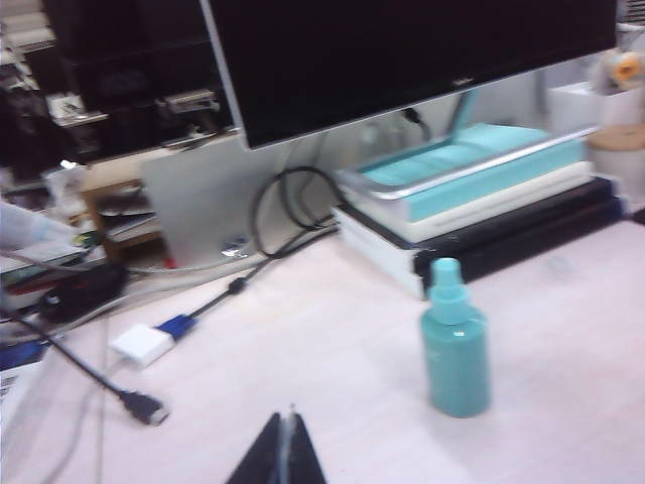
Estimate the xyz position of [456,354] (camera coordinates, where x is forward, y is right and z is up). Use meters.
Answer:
(0.310, 0.085, -0.075)

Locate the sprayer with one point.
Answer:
[457,352]

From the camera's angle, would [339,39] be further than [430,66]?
No

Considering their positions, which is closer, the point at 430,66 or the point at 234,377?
the point at 234,377

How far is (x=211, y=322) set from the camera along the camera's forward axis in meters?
0.522

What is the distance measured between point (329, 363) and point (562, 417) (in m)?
0.190

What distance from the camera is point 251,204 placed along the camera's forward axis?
647mm

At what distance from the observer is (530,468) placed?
0.290 metres

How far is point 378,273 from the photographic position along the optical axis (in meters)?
0.550

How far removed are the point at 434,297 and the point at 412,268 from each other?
0.541 ft

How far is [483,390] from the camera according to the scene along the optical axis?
32.8cm

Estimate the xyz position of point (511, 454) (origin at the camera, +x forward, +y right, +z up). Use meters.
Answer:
(0.301, 0.118, -0.138)

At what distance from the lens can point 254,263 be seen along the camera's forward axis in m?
0.634

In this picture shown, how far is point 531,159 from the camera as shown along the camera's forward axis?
1.755ft

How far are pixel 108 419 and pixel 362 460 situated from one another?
0.769 feet

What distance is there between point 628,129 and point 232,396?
1.935 feet

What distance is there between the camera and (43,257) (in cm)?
61.6

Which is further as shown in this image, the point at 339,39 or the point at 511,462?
the point at 339,39
